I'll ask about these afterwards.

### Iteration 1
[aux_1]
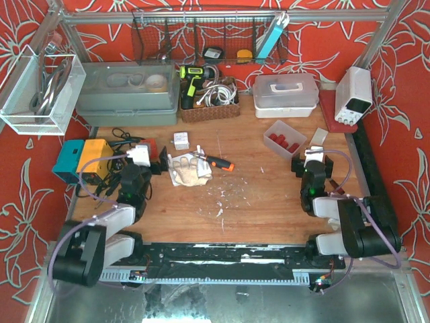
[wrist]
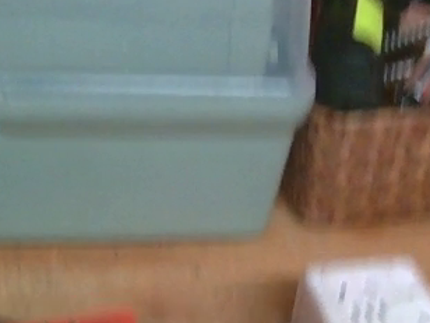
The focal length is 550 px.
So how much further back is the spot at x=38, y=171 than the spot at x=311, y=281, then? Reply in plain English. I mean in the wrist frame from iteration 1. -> Around 2.0 inches deeper.
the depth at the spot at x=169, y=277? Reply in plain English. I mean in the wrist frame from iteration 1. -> Close to 13.0 inches.

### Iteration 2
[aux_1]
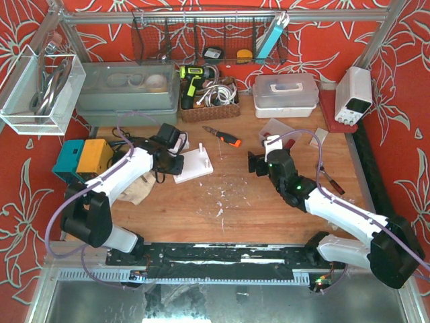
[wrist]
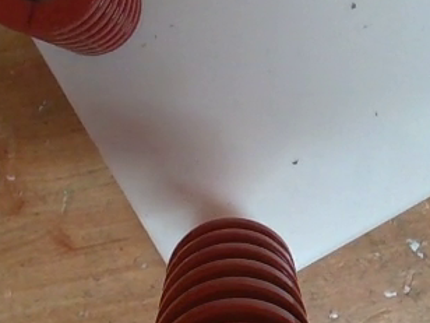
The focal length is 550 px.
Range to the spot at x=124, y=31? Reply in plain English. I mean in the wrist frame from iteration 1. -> 11.0 inches or so.

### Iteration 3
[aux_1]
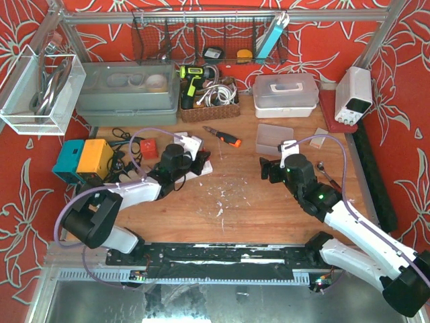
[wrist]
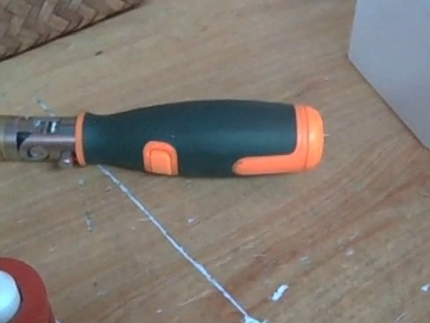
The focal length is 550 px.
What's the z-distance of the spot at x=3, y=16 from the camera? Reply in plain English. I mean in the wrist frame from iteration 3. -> Estimated at 11.5 inches.
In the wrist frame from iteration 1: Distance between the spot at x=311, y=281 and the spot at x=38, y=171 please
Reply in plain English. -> Roughly 6.3 inches.
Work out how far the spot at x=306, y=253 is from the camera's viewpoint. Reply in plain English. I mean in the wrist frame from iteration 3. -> About 9.9 inches from the camera.
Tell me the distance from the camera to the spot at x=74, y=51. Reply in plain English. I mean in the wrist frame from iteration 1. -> I'd say 11.1 inches.
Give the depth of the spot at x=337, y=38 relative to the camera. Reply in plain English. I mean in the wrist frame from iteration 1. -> Roughly 14.2 inches from the viewpoint.
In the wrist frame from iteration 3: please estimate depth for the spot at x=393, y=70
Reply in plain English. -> 12.3 inches, roughly.
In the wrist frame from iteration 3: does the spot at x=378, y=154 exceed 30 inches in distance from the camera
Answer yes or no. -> No.
